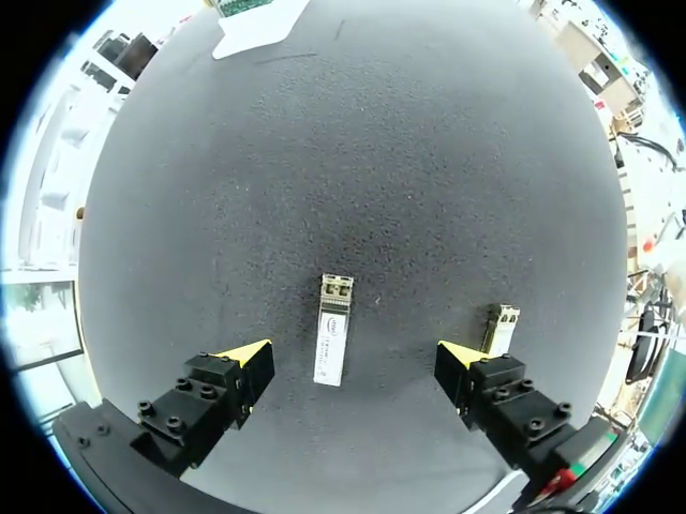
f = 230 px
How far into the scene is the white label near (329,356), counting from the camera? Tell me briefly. About 4.0 in from the camera.
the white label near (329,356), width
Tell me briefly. About 0.5 in, judging by the image.
